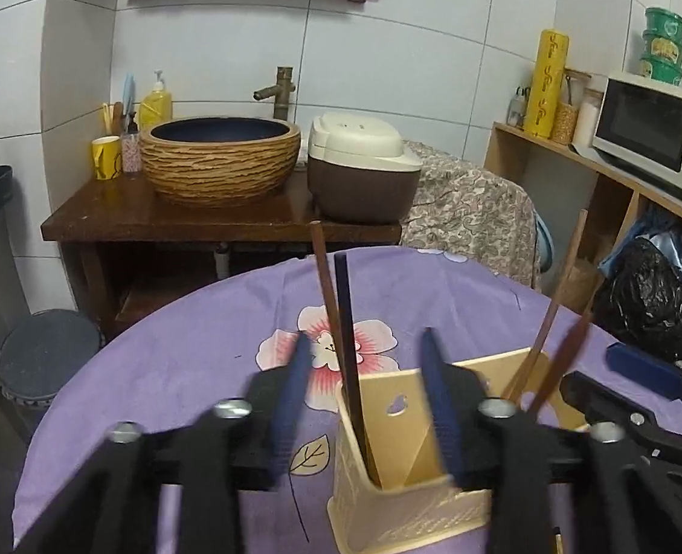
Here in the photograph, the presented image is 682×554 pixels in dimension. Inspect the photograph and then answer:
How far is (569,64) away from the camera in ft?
3.11

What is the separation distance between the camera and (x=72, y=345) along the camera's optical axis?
2.172 feet

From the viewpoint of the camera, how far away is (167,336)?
402 millimetres

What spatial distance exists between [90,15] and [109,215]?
0.54 metres

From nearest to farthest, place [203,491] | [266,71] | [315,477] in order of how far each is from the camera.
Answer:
[203,491], [315,477], [266,71]

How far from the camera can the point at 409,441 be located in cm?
23.3

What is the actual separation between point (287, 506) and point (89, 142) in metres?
0.99

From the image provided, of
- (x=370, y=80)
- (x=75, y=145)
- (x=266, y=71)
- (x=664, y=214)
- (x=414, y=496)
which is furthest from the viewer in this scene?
(x=370, y=80)

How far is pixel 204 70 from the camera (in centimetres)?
89.9

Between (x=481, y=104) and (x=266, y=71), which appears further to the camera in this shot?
(x=481, y=104)

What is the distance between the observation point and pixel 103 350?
360mm

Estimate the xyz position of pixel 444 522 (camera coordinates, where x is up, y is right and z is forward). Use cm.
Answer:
(-16.9, 6.6, 20.5)

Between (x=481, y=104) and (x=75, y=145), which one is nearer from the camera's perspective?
(x=75, y=145)

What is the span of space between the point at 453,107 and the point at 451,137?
107 millimetres

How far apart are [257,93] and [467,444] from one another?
3.087 feet

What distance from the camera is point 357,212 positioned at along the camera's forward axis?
0.72 m

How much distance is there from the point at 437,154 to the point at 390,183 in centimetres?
38.6

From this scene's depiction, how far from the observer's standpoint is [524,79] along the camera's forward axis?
1084 mm

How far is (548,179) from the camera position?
1149 millimetres

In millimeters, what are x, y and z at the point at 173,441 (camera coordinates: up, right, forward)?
(-42, -42, 80)

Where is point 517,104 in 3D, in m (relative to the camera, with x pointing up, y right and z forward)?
(0.596, 0.613, 1.086)

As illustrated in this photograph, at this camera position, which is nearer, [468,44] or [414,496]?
[414,496]

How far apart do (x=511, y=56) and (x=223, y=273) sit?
119.2cm
